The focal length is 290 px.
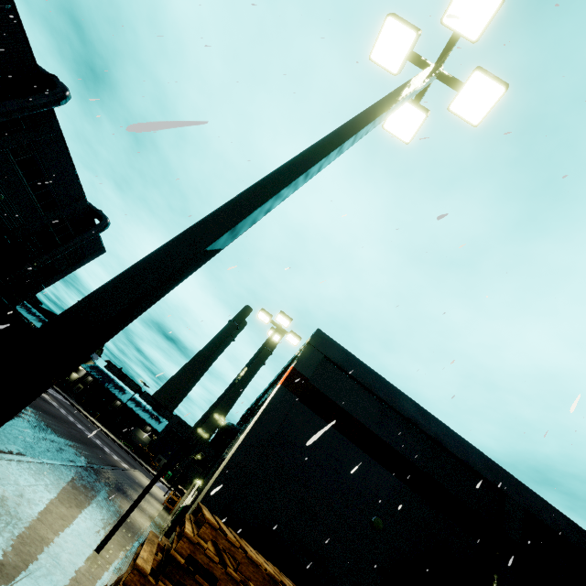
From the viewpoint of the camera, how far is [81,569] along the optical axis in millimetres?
7336

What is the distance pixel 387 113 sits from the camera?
146 inches

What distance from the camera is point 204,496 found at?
9.98 m

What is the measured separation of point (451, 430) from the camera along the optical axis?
13.9 metres

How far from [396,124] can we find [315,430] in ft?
37.0

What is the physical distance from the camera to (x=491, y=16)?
176 inches

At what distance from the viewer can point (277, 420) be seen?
11.9 m

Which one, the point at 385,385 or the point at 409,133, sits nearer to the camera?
the point at 409,133

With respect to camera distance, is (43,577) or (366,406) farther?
(366,406)

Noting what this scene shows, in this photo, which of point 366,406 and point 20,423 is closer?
point 366,406

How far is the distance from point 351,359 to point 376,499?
5658mm

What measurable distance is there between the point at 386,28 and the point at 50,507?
1511cm

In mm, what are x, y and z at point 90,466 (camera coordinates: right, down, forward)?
(-12470, 10669, 18016)

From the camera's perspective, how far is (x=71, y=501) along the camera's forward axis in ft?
35.6

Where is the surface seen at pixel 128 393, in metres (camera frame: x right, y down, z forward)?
(-39.58, 24.15, 70.56)

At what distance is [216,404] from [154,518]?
13621 mm

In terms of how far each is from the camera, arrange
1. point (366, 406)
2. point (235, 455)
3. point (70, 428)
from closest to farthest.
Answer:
1. point (235, 455)
2. point (366, 406)
3. point (70, 428)

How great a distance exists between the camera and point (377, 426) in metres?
13.2

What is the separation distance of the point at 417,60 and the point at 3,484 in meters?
14.3

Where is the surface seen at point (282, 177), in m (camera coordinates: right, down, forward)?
(-0.08, -0.92, 2.32)

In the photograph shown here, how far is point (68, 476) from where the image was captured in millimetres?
13109

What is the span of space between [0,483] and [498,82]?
48.4 ft

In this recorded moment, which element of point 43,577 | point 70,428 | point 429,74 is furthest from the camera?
point 70,428
